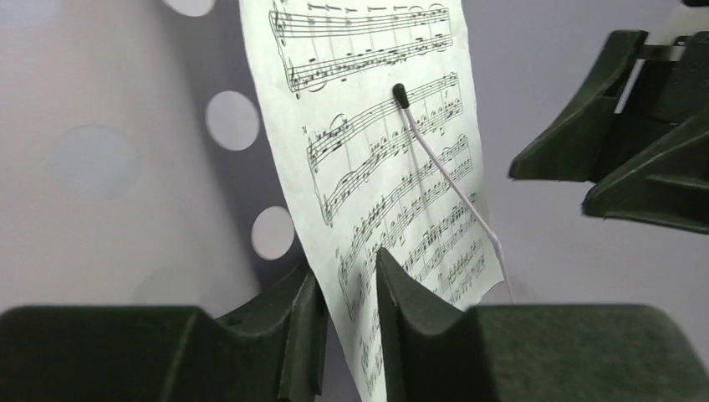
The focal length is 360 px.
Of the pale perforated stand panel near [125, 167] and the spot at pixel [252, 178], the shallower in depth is the pale perforated stand panel near [125, 167].
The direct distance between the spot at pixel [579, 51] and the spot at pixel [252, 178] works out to 0.709 metres.
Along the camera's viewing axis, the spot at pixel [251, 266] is 0.128 metres out.
